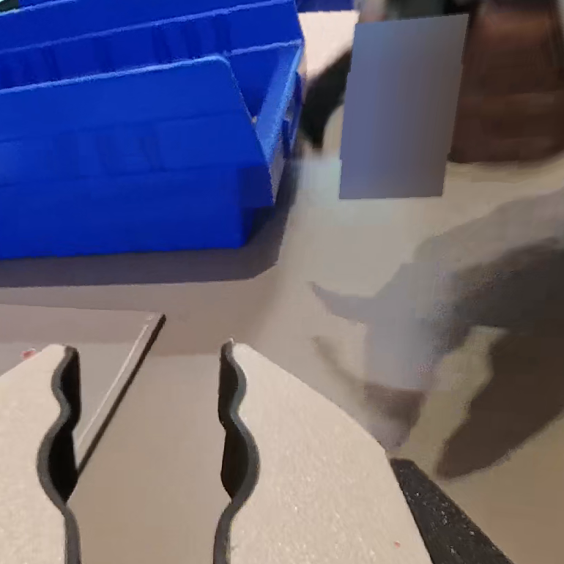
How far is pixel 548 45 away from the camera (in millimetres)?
237

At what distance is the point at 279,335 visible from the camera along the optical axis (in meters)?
0.28

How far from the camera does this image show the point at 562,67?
24.1cm

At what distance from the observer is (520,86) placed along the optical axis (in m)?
0.25
